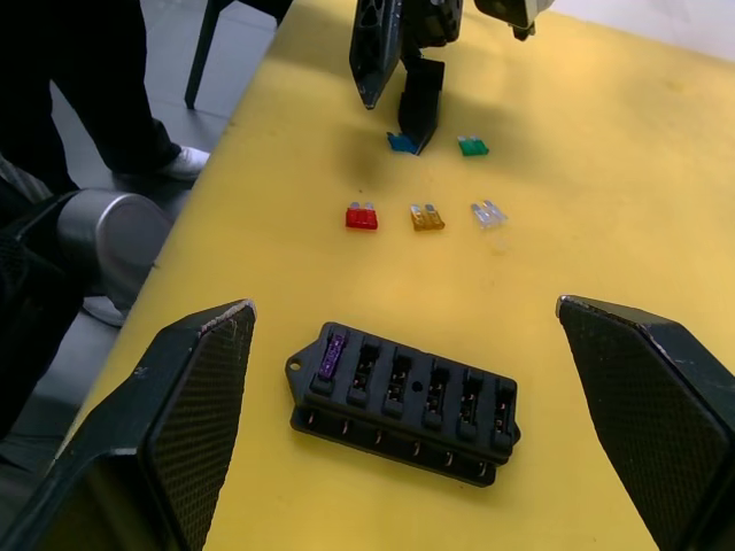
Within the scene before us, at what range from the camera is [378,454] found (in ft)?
0.614

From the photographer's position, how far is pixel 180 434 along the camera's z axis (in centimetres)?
6.3

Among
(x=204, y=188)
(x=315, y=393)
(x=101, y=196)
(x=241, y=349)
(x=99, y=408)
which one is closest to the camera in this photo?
(x=99, y=408)

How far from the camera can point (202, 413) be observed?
0.232 feet

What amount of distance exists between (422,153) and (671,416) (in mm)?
253

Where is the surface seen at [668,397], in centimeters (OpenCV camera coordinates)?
(4.6, 1.9, 6.6)

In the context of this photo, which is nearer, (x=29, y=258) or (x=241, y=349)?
(x=241, y=349)

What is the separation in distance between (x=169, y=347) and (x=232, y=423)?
0.024 meters

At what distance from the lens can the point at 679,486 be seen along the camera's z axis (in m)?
0.065

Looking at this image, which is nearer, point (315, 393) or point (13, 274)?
point (315, 393)

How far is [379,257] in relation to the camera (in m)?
0.252

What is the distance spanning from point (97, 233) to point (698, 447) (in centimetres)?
39.0

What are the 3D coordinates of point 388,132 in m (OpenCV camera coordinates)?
(0.015, -0.096, 0.298)

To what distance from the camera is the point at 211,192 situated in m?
0.259

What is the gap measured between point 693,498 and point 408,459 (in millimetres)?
134

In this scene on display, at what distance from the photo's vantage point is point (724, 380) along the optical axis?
64mm

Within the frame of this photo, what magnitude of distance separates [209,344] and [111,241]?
340 millimetres

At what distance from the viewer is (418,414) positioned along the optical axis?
0.180m

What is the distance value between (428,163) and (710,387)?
0.814 feet

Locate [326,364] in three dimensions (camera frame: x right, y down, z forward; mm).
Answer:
(-16, 37, 184)

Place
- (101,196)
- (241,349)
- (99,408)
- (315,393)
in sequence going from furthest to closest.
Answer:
(101,196) > (315,393) > (241,349) > (99,408)

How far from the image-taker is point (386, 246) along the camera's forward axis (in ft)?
0.842

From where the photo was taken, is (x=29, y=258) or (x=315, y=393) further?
(x=29, y=258)
